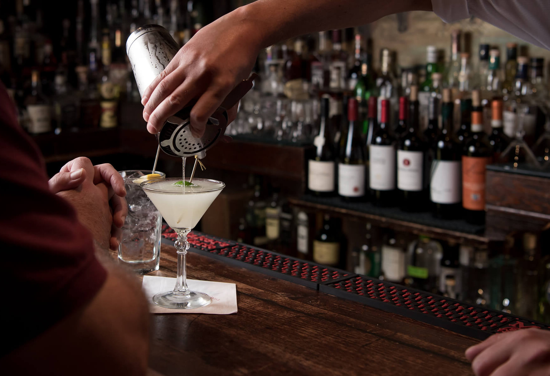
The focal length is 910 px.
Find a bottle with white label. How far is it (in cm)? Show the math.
Pixel: (446, 166)
Edge pixels: (446, 218), (447, 88)
Size in the image = √((447 − 446)² + (218 − 88)²) = 130 px
Actual size ≈ 27.5 cm
Distance = focal length × actual size / size in the image = 910 × 27.5 / 130 = 192.5 cm
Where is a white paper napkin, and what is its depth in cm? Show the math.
Pixel: (208, 287)
Edge pixels: (141, 287), (236, 300)
Size in the image = √((236 − 141)² + (300 − 287)²) = 96 px
Actual size ≈ 12.9 cm
Distance = focal length × actual size / size in the image = 910 × 12.9 / 96 = 122.3 cm
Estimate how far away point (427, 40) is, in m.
2.283
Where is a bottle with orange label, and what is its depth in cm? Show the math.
Pixel: (475, 166)
Edge pixels: (473, 223), (477, 90)
Size in the image = √((477 − 473)² + (223 − 90)²) = 133 px
Actual size ≈ 27.6 cm
Distance = focal length × actual size / size in the image = 910 × 27.6 / 133 = 188.8 cm
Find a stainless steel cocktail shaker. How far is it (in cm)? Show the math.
Pixel: (147, 69)
Edge pixels: (138, 29), (202, 158)
Size in the image = √((202 − 138)² + (158 − 29)²) = 144 px
Actual size ≈ 19.4 cm
Distance = focal length × actual size / size in the image = 910 × 19.4 / 144 = 122.6 cm
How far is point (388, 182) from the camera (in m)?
2.012
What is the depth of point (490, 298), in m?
2.065
